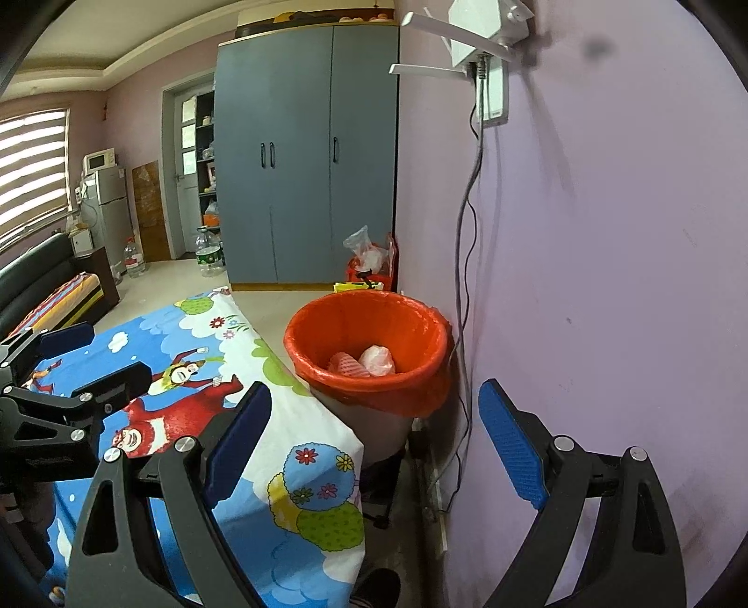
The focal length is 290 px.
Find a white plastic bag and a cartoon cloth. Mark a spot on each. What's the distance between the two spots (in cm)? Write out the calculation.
White plastic bag: pixel (372, 258), depth: about 174.3 cm
Cartoon cloth: pixel (292, 524), depth: about 25.5 cm
Difference across the image: about 56.3 cm
Depth difference = 174.3 - 25.5 = 148.8 cm
Distance = sqrt(difference across the image^2 + depth difference^2) = sqrt(56.3^2 + 148.8^2) = 159.1 cm
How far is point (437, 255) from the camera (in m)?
0.612
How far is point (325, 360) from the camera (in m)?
0.555
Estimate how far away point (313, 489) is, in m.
0.275
